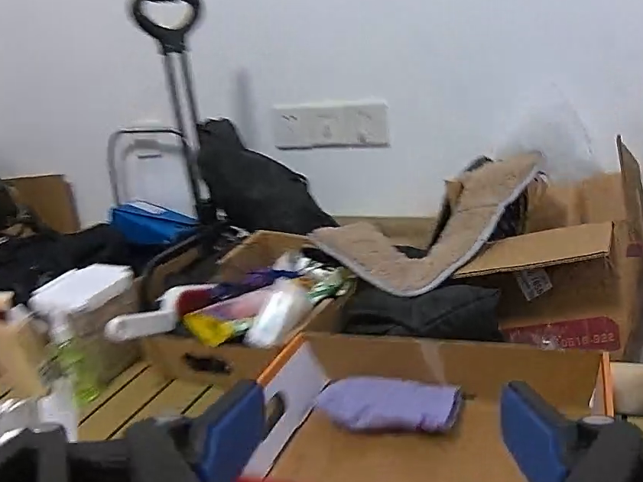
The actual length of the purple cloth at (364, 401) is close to 14 centimetres.
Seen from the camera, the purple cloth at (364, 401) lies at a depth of 54 centimetres.
